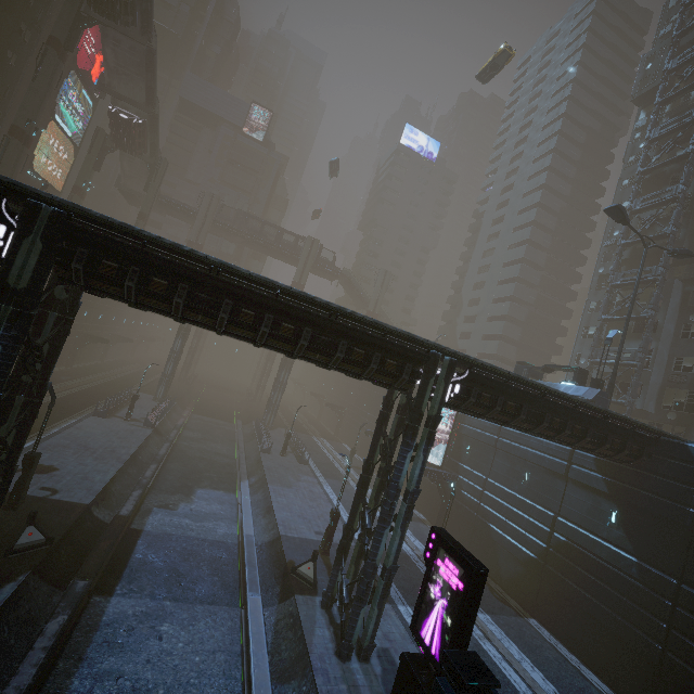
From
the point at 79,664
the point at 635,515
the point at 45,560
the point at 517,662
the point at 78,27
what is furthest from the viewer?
the point at 78,27

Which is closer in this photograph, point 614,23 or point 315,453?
point 315,453

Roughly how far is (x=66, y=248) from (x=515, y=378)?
16.2 m

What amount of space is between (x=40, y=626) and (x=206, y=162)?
7511 cm

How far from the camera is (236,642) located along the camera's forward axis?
13523 millimetres

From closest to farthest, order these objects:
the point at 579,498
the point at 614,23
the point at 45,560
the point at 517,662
the point at 45,560
the point at 517,662
the point at 579,498
the point at 614,23

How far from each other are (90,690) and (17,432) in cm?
823

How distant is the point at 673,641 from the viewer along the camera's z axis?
48.0ft

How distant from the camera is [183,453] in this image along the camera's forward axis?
103 ft

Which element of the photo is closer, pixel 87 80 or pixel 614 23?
pixel 87 80

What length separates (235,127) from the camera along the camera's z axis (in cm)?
6988

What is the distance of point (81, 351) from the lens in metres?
49.4

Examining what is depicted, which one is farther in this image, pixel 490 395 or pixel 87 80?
pixel 87 80

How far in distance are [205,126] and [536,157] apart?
202 ft

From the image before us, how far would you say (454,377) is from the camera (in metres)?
14.2

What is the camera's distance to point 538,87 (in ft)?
202

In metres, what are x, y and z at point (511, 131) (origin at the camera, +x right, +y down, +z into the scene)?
(30.83, -40.40, 65.12)

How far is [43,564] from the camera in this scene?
521 inches

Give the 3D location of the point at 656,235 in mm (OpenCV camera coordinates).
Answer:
(28745, -10320, 32219)

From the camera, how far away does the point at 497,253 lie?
5731 centimetres

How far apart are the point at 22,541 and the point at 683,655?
87.5 ft

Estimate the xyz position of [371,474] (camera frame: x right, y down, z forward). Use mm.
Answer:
(1111, 5800, 15797)

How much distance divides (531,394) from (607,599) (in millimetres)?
11978
